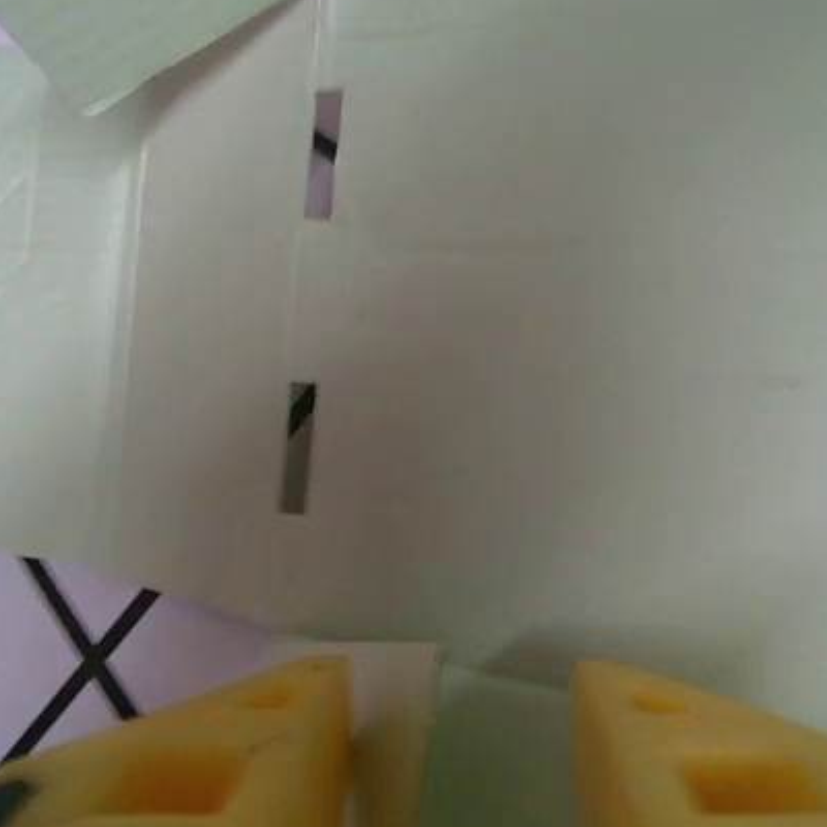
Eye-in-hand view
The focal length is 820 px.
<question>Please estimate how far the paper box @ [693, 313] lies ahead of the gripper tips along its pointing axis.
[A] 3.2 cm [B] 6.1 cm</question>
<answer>A</answer>
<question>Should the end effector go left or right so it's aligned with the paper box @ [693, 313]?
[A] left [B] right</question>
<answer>B</answer>
